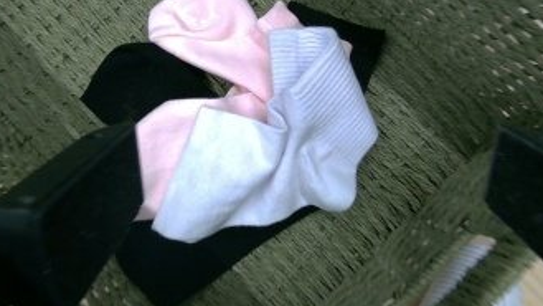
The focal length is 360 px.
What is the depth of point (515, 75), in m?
0.20
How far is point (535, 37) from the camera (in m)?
0.17
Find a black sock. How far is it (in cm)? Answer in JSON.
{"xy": [136, 80], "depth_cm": 25.1}
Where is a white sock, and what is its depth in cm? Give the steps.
Pixel: (286, 154)
Edges: (247, 224), (330, 29)
Size in pixels = √((330 − 247)² + (224 − 29)²) = 212 px
Actual size ≈ 13.3 cm
Depth = focal length × actual size / size in pixels = 360 × 13.3 / 212 = 22.6 cm
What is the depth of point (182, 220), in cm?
21.3
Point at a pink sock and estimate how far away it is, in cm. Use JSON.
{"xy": [207, 27], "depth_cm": 25.6}
